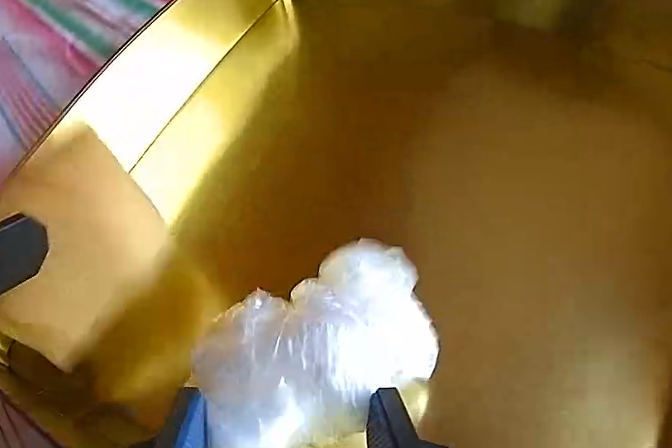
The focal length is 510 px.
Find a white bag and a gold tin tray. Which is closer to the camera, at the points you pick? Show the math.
White bag: at (285, 376), depth ~ 11.3 cm
Gold tin tray: at (565, 134), depth ~ 19.4 cm
Comparison: 11.3 < 19.4
Closer: white bag
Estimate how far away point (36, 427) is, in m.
0.115
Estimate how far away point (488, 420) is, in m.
0.148
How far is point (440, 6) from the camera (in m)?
0.249
